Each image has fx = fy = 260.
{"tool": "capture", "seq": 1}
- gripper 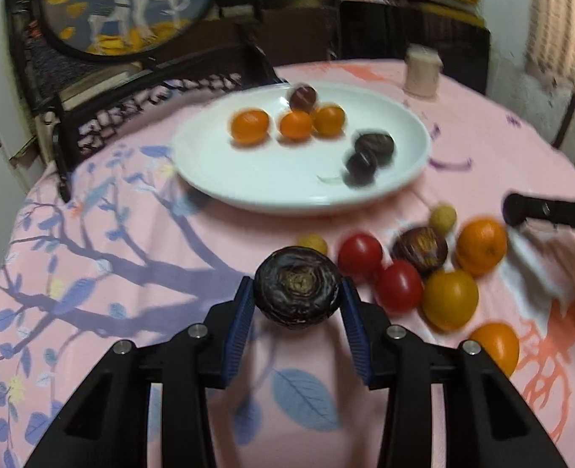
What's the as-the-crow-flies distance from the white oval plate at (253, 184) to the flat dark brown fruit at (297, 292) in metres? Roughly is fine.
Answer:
0.13 metres or so.
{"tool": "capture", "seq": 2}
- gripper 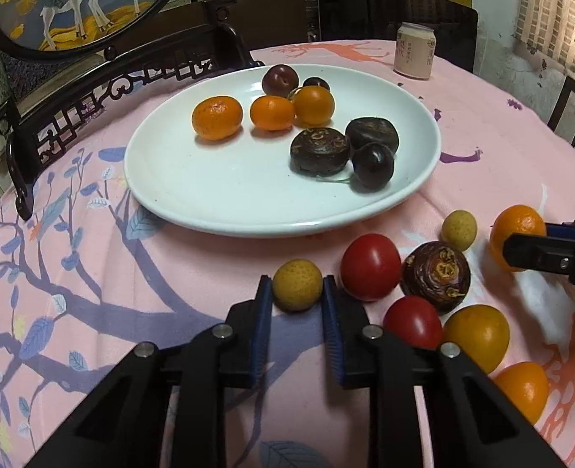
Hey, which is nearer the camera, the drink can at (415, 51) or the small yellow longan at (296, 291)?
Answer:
The small yellow longan, it seems.
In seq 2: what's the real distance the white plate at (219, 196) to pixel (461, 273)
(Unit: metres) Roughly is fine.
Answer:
0.15 metres or so.
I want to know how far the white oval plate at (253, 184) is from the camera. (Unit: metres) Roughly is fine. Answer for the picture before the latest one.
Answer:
Somewhere near 0.22 metres.
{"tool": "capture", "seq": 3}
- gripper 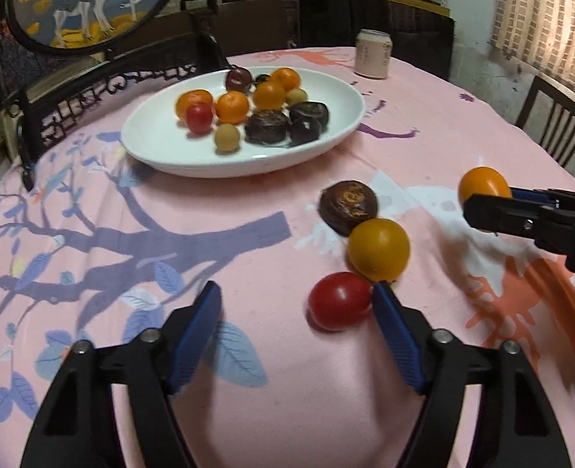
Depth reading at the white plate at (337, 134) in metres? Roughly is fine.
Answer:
Roughly 0.18 metres.
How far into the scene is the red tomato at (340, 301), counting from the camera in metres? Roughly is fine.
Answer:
Roughly 0.12 metres from the viewpoint.
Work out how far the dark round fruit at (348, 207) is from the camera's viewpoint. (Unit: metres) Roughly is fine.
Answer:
0.16 metres.
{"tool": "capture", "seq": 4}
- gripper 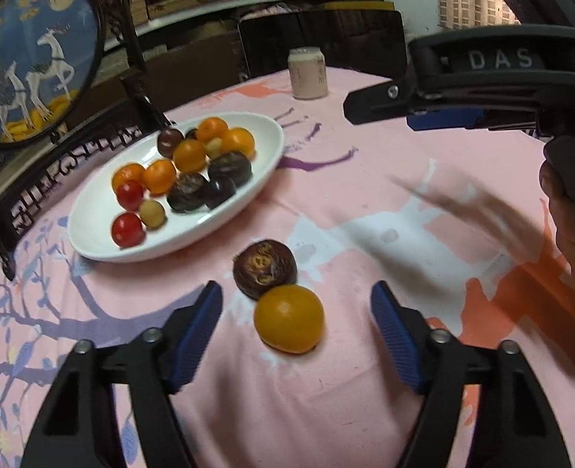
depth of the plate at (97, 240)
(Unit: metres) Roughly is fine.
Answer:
Close to 0.21 metres.
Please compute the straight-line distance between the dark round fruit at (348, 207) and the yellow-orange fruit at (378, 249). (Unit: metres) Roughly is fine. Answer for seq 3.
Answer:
Straight line: 0.04 metres.
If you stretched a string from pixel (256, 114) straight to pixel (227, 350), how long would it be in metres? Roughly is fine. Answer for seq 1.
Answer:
It comes to 0.23 metres.
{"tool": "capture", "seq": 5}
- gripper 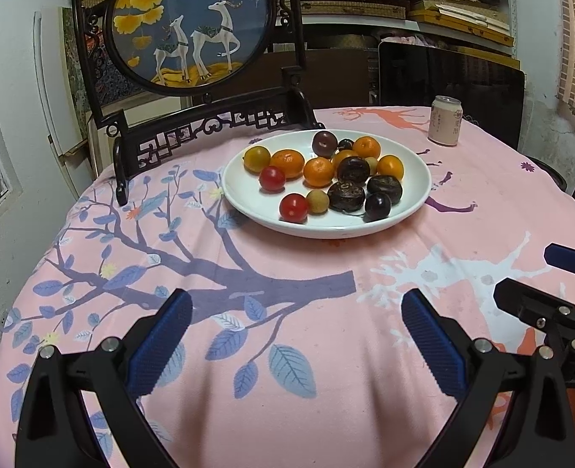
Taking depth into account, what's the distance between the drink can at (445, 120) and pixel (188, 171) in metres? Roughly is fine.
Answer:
About 0.46 metres apart.
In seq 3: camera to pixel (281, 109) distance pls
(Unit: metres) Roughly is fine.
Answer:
Close to 0.27 metres.
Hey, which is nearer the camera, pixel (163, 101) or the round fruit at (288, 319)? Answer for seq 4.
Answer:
The round fruit at (288, 319).
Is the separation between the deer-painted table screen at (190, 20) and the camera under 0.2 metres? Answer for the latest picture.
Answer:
no
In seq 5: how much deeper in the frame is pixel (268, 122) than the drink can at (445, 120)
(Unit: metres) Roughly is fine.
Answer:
It's 0.10 metres deeper.
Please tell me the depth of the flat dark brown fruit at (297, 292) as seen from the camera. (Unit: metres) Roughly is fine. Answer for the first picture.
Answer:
It's about 0.11 metres away.
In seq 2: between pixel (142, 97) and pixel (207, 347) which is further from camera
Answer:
Pixel (142, 97) is further away.
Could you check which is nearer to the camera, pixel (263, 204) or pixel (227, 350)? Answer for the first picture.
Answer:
Pixel (227, 350).
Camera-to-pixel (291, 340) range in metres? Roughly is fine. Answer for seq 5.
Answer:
Roughly 0.18 metres from the viewpoint.
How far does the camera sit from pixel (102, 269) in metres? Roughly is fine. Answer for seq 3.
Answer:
0.14 metres.
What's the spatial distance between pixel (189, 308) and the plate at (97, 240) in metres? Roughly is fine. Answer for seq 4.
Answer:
Around 0.19 metres.
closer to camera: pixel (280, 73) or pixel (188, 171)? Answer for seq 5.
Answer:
Looks like pixel (188, 171).
